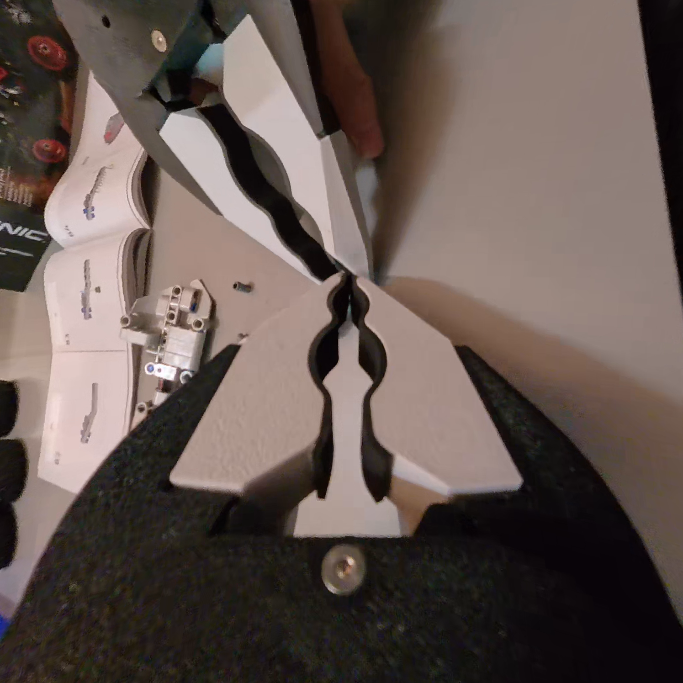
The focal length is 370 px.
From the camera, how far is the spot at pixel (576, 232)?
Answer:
Around 0.128 meters.
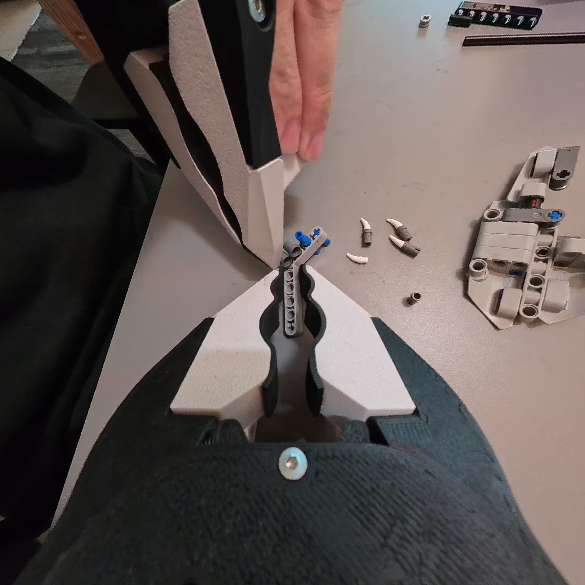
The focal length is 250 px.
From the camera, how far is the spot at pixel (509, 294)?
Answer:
Around 0.124 meters.
